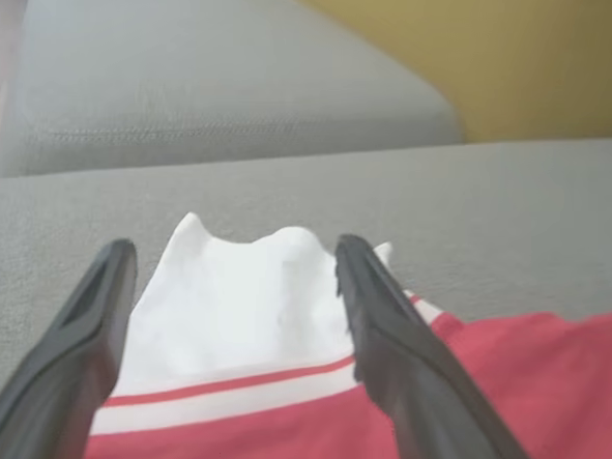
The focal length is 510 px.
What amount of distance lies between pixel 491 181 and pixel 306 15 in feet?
1.922

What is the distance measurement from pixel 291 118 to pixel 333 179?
208 millimetres

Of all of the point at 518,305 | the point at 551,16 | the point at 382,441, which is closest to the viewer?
the point at 382,441

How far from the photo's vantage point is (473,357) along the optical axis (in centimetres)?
21.0

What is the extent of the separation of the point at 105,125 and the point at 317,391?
0.386m

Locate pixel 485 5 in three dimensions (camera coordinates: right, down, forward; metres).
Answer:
(0.223, -0.282, 0.658)

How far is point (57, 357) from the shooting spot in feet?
0.244

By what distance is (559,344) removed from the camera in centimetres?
21.9

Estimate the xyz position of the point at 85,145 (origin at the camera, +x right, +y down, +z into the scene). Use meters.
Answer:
(-0.215, -0.082, 0.468)

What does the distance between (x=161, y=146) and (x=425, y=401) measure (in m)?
0.466

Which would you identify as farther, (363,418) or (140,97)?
(140,97)

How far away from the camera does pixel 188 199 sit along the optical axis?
0.325 meters

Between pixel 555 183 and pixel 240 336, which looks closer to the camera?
pixel 240 336

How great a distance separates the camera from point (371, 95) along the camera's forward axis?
61.9 centimetres

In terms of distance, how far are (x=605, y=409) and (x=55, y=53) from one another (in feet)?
2.091

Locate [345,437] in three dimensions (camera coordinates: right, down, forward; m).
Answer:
(0.013, 0.073, 0.184)

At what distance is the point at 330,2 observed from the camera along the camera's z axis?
1028mm

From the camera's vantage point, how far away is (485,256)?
306mm

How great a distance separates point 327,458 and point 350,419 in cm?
1.7

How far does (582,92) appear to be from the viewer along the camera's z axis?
2.069 feet

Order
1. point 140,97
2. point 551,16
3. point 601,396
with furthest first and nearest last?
1. point 551,16
2. point 140,97
3. point 601,396

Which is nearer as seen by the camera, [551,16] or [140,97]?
[140,97]

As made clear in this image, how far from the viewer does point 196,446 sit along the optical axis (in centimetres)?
17.2
